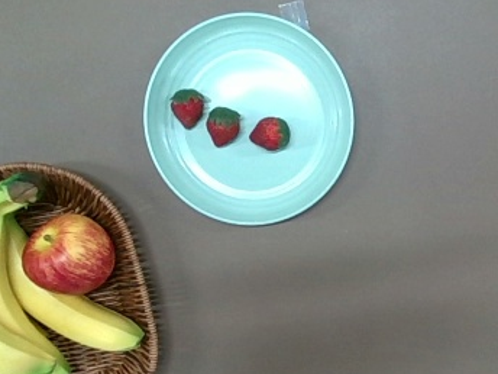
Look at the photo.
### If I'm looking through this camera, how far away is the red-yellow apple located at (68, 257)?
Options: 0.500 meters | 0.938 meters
0.500 meters

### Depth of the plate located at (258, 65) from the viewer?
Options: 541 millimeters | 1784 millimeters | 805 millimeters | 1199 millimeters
541 millimeters

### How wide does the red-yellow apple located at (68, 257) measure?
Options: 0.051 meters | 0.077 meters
0.077 meters

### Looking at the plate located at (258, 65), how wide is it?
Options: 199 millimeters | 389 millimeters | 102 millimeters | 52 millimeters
199 millimeters

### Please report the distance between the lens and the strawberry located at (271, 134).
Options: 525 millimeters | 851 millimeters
525 millimeters

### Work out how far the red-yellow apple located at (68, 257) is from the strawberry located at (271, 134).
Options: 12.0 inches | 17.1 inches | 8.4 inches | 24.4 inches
8.4 inches

